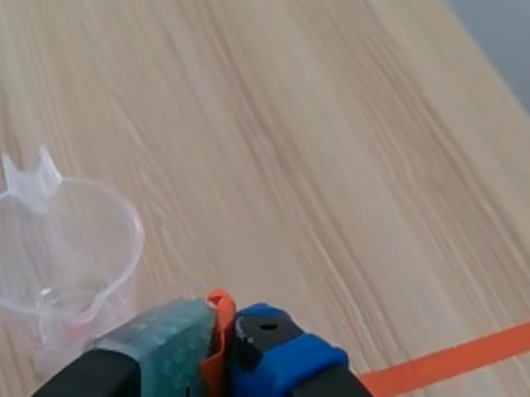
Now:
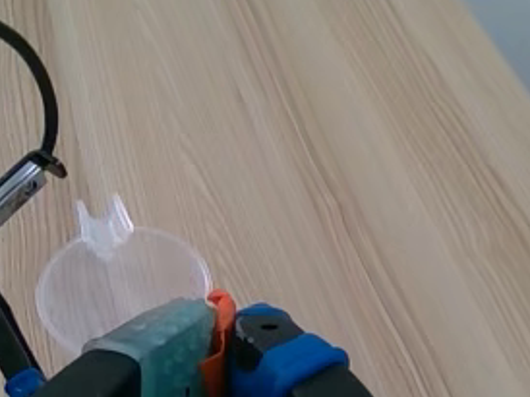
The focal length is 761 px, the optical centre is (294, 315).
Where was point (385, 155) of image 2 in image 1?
[320, 94]
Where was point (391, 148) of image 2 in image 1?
[326, 86]
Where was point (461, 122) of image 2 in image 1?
[395, 58]
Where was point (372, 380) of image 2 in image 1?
[313, 319]
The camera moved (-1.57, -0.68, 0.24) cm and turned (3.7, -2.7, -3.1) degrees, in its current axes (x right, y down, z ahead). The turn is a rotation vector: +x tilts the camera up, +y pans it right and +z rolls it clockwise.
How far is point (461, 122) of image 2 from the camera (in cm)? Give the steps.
Match in image 1: (395, 58)
Lens distortion: small
With the camera's turn undone = (395, 58) rotated by (-3.7, 2.7, 3.1) degrees = (442, 117)
Shift in x = 442 − 461 = -19 px
Pixels from centre = 442 − 294 = 148 px
Depth = (focal length × move right − pixels from centre × move ahead) ÷ shift = (761 × (-1.57) − 148 × 0.24) ÷ (-19) = (-1194.77 − 35.52) ÷ (-19) = -1230.29 ÷ (-19) = 64.8 cm
